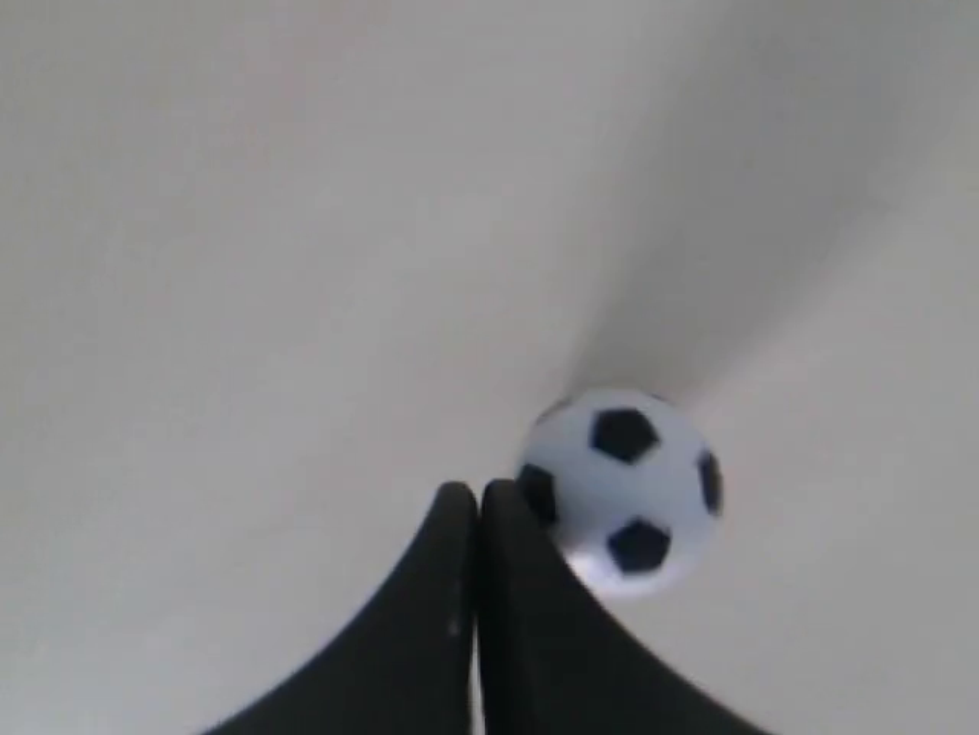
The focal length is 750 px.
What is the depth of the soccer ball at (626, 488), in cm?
12.3
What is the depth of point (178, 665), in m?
0.16
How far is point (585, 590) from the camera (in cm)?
8.6
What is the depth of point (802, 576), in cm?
16.9
